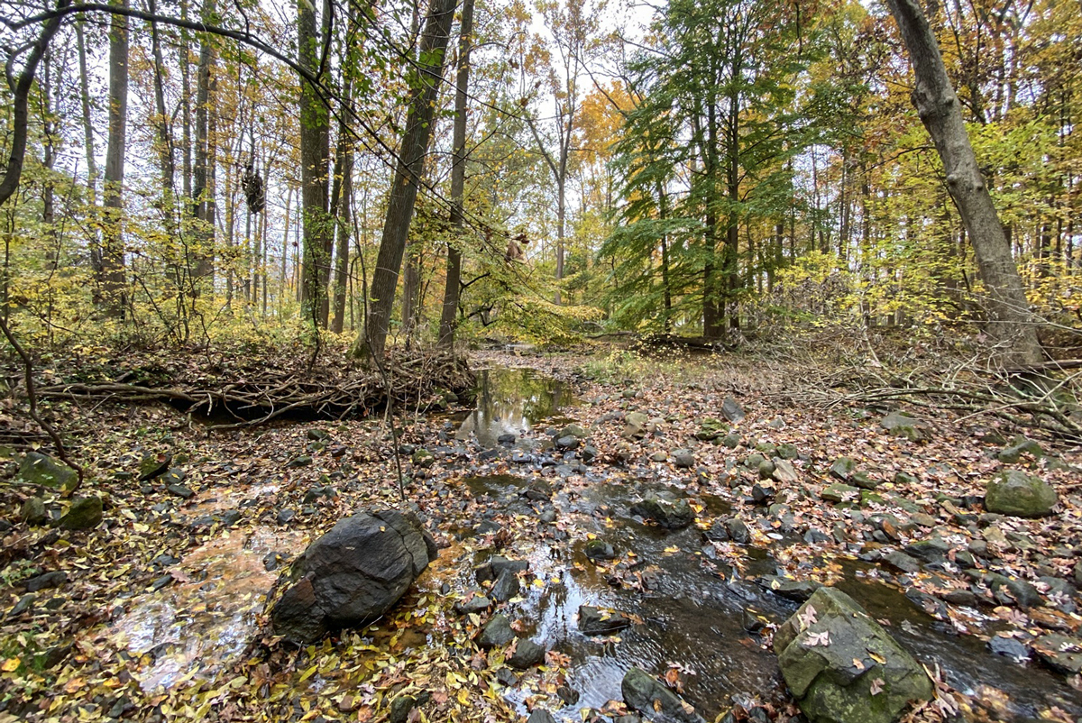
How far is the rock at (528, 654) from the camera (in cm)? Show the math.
Endpoints: (506, 658), (544, 658)
Physical span ≈ 25.4 cm
Span in the image = 544 − 506 = 38 px
Focal length ≈ 400 px
Distance = focal length × physical span ÷ span in the image = 400 × 25.4 ÷ 38 = 267.4 cm
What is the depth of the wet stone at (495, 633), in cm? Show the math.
Endpoints: (479, 646), (508, 619)
Physical span ≈ 27.9 cm
Span in the image = √((508 − 479)² + (646 − 619)²) = 40 px
Distance = focal length × physical span ÷ span in the image = 400 × 27.9 ÷ 40 = 279.0 cm
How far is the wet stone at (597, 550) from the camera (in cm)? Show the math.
Endpoints: (584, 549), (614, 549)
Physical span ≈ 29.1 cm
Span in the image = 614 − 584 = 30 px
Distance = focal length × physical span ÷ span in the image = 400 × 29.1 ÷ 30 = 388.0 cm
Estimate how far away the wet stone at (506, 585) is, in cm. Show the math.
Endpoints: (514, 571), (499, 602)
Physical span ≈ 28.1 cm
Span in the image = √((514 − 499)² + (602 − 571)²) = 34 px
Distance = focal length × physical span ÷ span in the image = 400 × 28.1 ÷ 34 = 330.6 cm
